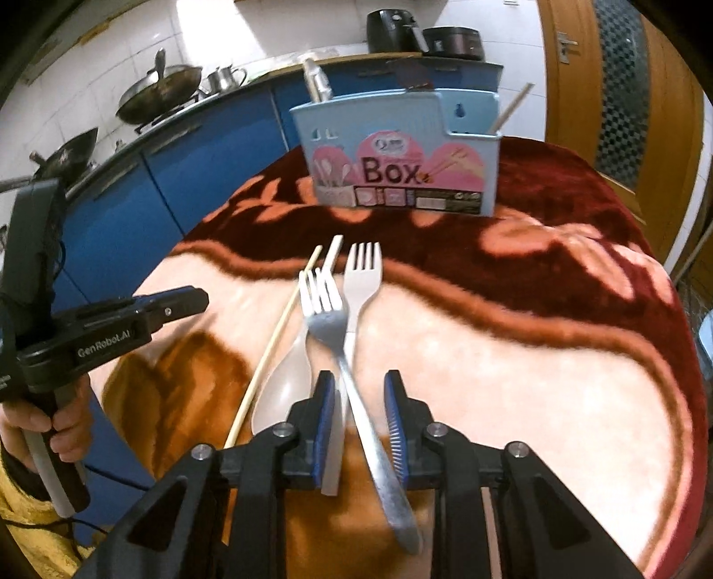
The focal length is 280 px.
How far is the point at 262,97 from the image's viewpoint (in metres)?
0.537

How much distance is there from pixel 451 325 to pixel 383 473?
88 millimetres

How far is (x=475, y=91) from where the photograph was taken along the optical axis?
0.176 metres

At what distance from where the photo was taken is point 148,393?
0.514 feet

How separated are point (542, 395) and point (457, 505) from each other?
9.2 cm

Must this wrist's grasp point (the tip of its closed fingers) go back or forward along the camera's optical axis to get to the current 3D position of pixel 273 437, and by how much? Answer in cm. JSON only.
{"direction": "back", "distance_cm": 5.5}

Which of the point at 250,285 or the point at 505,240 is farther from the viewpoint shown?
the point at 250,285

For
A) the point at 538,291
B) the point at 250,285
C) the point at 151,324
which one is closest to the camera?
the point at 151,324

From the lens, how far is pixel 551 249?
173mm

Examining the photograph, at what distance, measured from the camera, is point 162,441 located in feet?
0.424

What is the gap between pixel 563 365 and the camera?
11.5 centimetres

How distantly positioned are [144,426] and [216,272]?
0.156 meters

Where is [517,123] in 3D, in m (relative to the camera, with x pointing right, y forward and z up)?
(0.868, 1.039, 1.009)

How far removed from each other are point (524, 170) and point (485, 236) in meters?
0.183

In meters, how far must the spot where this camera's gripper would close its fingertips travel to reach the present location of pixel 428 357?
0.039

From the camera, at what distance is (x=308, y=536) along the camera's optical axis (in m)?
0.089

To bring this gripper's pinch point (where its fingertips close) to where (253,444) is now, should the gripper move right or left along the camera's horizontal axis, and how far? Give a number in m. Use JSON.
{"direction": "left", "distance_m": 0.032}

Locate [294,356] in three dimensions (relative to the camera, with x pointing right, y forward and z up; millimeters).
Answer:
(-36, 151, -27)

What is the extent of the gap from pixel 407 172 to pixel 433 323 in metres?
0.140

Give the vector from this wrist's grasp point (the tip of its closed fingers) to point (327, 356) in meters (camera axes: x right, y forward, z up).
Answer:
(-0.018, 0.023, 0.010)

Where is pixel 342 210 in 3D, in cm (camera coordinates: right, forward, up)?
(-1.5, 25.6, 9.6)

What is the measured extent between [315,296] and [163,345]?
142 millimetres

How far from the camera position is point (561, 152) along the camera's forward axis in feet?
0.988

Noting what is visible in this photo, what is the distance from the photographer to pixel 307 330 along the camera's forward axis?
16.2 cm

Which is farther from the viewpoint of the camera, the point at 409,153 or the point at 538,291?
the point at 409,153

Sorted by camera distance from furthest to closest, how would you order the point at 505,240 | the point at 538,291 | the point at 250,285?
1. the point at 250,285
2. the point at 505,240
3. the point at 538,291

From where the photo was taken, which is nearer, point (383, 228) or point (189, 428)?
point (189, 428)
